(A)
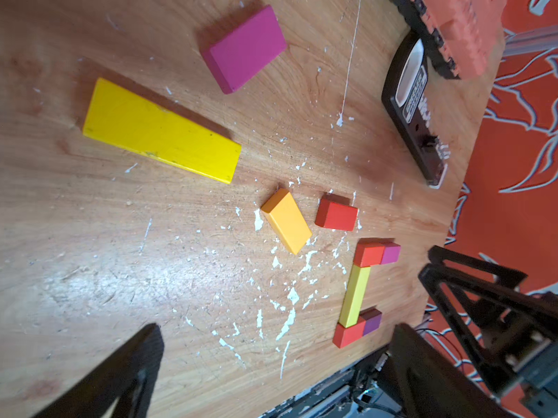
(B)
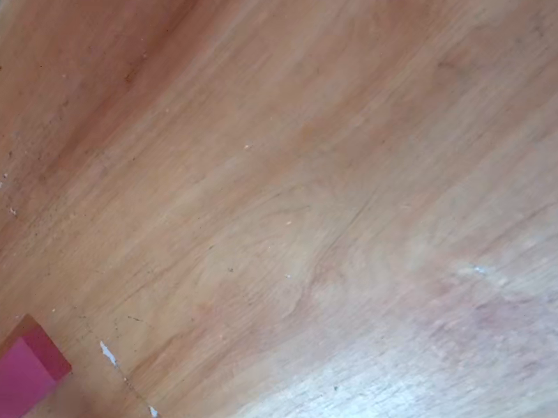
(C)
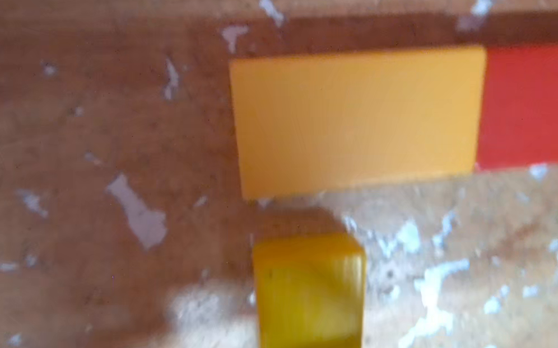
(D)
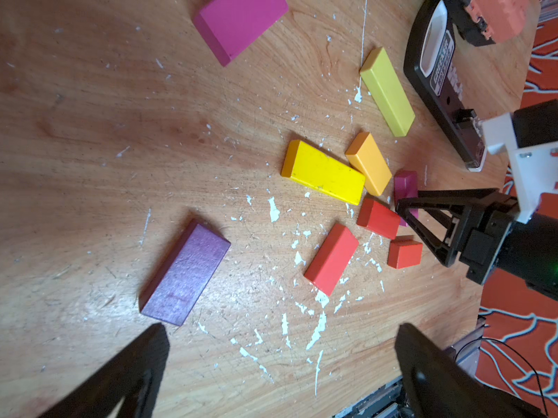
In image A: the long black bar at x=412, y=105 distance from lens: 32cm
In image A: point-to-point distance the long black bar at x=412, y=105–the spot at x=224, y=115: 28cm
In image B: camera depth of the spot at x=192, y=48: 18cm
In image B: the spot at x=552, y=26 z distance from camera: 16cm
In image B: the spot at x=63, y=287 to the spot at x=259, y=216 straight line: 10cm
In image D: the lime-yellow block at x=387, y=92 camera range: 23cm
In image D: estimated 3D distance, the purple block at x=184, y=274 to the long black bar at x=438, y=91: 34cm
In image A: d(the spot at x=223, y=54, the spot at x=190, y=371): 24cm
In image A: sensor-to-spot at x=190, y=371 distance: 21cm
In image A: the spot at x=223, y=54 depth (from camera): 15cm
